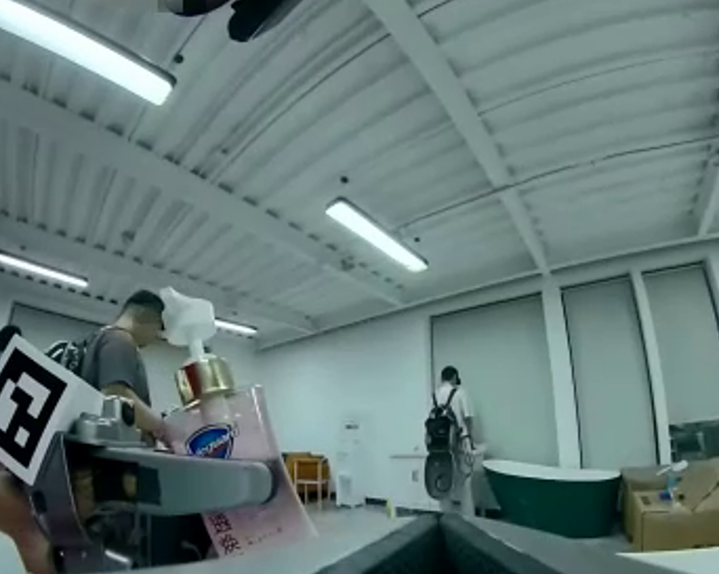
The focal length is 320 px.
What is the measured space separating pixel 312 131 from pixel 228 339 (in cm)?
443.8

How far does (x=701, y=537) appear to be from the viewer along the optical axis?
2.294ft

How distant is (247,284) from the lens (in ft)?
14.690

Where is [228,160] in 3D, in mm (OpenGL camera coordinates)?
(-1027, 984, -2494)

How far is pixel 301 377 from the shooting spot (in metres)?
5.536

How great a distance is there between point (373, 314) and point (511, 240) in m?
2.254

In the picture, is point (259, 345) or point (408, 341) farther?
point (259, 345)

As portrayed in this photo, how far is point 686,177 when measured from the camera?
6.108ft

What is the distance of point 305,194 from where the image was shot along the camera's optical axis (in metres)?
2.861

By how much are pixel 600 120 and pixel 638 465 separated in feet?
10.318

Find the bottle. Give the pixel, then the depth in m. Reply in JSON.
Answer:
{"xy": [217, 432], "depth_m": 0.180}

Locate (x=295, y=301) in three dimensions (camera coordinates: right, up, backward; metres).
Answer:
(-0.976, -0.209, -4.967)

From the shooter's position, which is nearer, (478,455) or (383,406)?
(478,455)

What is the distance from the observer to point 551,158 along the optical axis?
2.166 m

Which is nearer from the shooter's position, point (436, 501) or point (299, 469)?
point (436, 501)

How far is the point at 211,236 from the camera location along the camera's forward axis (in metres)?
3.442

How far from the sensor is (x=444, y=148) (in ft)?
7.449

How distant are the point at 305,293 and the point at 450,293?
6.759ft
